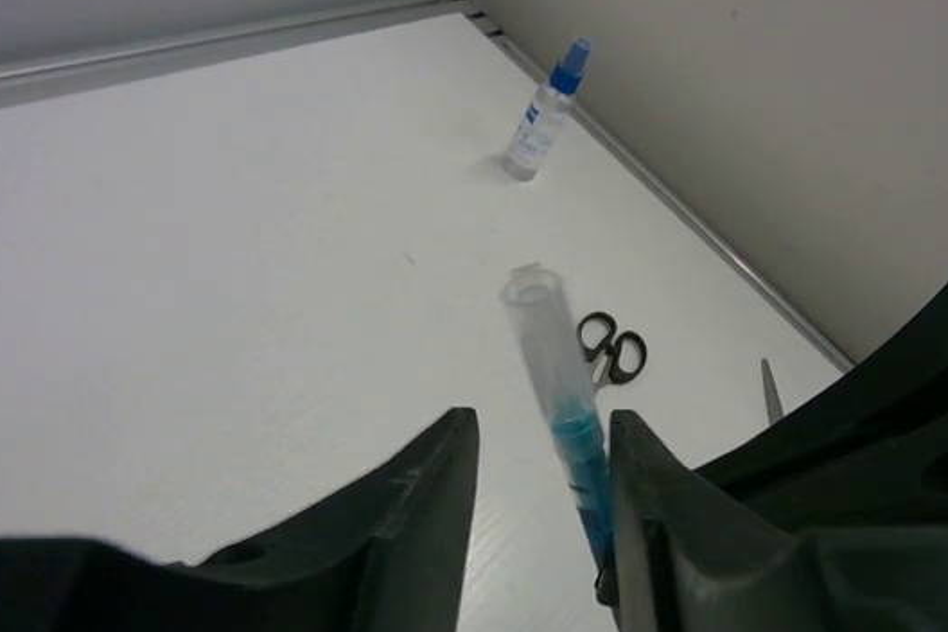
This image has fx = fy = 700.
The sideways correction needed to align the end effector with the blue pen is 1.1 cm to the right.
